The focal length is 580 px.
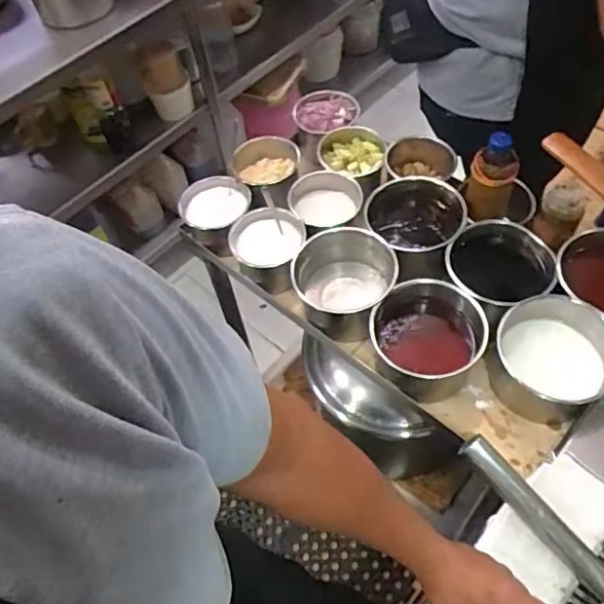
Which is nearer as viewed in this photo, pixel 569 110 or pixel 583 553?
pixel 583 553

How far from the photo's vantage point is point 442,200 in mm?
930

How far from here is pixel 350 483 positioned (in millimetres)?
452

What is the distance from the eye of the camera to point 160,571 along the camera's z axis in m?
0.253

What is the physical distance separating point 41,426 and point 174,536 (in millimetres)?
88

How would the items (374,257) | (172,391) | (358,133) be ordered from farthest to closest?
(358,133) > (374,257) > (172,391)

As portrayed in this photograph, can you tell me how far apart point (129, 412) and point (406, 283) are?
2.094ft

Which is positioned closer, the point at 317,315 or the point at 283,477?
the point at 283,477

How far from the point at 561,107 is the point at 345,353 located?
23.63 inches

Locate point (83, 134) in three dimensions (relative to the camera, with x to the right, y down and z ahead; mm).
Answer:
(-590, -451, 1570)

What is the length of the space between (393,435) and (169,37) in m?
1.168

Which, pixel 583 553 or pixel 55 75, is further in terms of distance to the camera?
pixel 55 75

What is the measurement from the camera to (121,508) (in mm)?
225

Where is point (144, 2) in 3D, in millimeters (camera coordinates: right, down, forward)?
(-363, -691, 1341)

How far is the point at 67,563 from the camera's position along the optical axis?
21.3 cm

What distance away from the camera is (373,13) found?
2082mm

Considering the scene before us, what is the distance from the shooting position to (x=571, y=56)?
90.2 cm

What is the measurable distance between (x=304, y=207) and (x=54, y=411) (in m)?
0.834

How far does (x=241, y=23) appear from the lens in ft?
5.942

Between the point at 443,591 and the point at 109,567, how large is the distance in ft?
1.387

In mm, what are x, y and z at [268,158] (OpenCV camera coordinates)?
(-62, -266, 1075)

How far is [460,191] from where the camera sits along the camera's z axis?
37.38 inches

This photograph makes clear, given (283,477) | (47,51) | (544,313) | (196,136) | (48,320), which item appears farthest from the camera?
(196,136)
